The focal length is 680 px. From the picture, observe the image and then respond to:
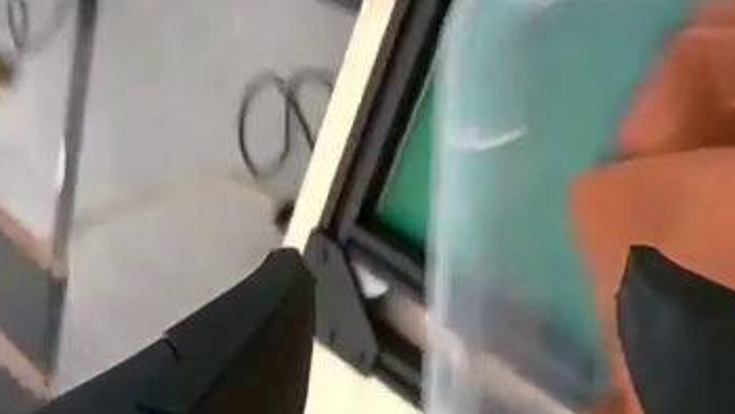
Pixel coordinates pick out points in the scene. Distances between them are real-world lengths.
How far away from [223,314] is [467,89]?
0.100 metres

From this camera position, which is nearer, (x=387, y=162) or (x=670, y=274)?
(x=670, y=274)

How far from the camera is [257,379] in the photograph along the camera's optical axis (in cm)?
7.6

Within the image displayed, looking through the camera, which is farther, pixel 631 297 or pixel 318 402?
pixel 318 402

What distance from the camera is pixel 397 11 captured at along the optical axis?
0.969 feet

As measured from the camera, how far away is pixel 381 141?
0.319 metres

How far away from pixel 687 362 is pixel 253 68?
1.430 meters

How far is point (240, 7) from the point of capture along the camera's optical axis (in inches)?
55.91

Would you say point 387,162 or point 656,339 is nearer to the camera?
point 656,339

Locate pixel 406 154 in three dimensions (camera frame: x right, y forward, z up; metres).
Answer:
(0.019, 0.322, 0.025)

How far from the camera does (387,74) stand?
12.23 inches

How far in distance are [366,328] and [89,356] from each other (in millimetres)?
2005

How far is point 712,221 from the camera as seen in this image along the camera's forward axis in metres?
0.168

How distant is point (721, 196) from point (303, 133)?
50.56 inches

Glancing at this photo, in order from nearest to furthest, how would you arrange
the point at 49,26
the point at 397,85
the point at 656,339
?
1. the point at 656,339
2. the point at 397,85
3. the point at 49,26

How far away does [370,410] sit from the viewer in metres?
0.365

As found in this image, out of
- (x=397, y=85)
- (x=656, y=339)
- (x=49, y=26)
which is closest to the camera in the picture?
(x=656, y=339)

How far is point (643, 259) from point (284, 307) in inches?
2.06

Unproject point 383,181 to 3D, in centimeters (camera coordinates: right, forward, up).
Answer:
(0.8, 33.2, 1.3)

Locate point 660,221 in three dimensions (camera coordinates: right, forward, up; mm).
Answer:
(77, 176, -4)

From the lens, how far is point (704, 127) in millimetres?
177

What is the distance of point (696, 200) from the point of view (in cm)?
17.1

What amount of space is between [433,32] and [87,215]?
1.822 m
